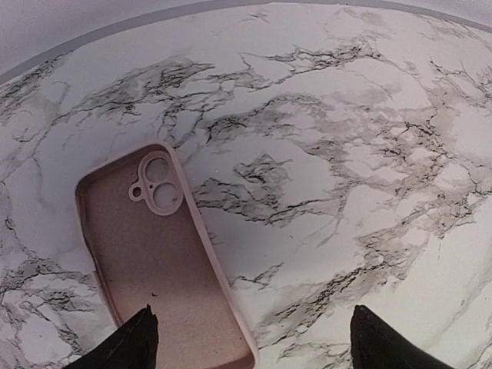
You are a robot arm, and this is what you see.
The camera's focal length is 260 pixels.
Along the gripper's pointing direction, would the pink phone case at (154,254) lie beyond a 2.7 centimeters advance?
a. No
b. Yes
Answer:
b
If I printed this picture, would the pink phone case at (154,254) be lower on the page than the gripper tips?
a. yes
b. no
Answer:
b
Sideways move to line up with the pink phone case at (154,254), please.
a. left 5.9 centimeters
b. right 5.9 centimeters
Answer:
a
